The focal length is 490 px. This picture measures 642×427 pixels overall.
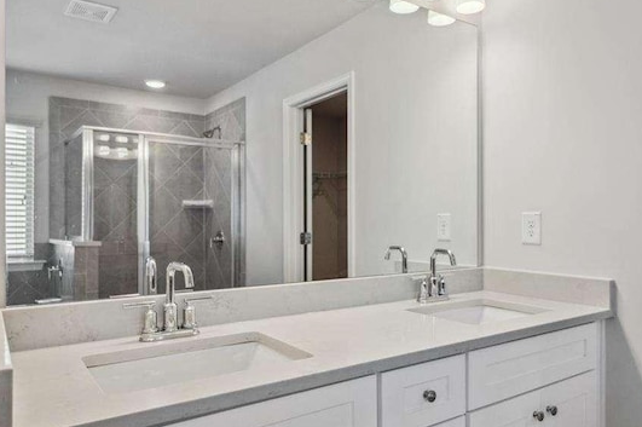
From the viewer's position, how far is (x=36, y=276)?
117 centimetres

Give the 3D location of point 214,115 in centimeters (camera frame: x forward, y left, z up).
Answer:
(143, 31, 28)

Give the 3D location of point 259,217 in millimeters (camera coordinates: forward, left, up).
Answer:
(1505, 189, -12)

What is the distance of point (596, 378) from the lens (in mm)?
1516

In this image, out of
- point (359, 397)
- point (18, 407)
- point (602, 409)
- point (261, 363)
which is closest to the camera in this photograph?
point (18, 407)

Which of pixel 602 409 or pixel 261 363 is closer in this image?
pixel 261 363

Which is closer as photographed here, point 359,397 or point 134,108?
point 359,397

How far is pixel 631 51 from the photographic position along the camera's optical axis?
1.48 meters

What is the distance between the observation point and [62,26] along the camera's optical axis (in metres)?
1.24

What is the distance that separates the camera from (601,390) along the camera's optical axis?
1537mm

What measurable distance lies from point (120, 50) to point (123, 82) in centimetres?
9

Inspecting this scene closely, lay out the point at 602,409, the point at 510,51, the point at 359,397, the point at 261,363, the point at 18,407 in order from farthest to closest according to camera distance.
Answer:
the point at 510,51, the point at 602,409, the point at 261,363, the point at 359,397, the point at 18,407

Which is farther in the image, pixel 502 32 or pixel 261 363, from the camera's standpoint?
pixel 502 32

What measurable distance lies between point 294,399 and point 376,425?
221 mm

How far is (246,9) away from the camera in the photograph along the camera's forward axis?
152 cm

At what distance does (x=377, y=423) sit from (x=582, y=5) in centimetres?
149

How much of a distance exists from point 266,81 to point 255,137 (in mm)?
183

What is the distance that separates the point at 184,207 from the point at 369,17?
0.96 m

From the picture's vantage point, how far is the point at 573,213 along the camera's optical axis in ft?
5.34

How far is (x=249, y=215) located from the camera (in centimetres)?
148

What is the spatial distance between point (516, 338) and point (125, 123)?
118 centimetres

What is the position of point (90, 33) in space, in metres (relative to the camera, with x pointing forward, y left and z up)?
(1.28, 0.59, 0.46)

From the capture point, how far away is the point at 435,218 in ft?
6.23
